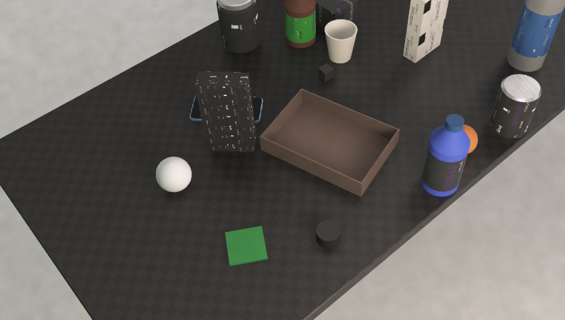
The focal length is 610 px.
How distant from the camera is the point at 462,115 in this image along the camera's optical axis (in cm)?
124.9

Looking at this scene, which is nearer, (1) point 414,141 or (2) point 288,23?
(1) point 414,141

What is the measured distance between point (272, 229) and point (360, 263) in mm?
169

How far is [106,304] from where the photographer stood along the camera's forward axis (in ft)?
3.343

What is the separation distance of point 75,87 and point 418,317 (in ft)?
5.333

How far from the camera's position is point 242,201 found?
1.139m

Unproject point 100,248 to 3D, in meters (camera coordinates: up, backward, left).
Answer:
(-0.158, -1.088, 0.326)

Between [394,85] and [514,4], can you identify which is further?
[514,4]

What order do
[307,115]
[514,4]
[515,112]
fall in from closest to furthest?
[515,112]
[307,115]
[514,4]

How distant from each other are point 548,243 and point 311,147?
1.117 m

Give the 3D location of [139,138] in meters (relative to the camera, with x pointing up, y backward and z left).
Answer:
(0.045, -1.250, 0.294)

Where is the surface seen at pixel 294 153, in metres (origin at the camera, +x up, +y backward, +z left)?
(0.012, -1.157, -0.022)

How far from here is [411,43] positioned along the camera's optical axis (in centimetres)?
132.5

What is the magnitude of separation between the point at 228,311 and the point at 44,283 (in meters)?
1.162

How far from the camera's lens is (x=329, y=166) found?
46.34 inches

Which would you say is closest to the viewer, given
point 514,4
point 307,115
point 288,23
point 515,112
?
point 515,112

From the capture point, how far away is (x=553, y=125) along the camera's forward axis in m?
2.252

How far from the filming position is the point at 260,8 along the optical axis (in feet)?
4.929

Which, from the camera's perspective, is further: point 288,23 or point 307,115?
point 288,23

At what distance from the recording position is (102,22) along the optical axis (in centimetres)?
276.3

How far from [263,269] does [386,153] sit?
32.7 cm

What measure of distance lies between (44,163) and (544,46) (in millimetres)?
1052

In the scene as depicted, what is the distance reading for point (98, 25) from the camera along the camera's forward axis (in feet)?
9.028
